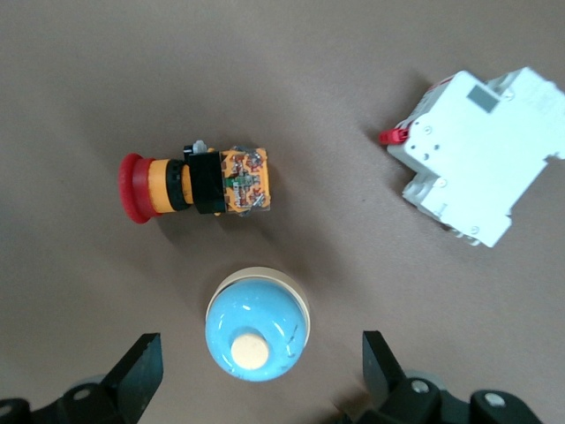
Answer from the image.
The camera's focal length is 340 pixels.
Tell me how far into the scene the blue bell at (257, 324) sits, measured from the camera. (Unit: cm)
~18.1 centimetres
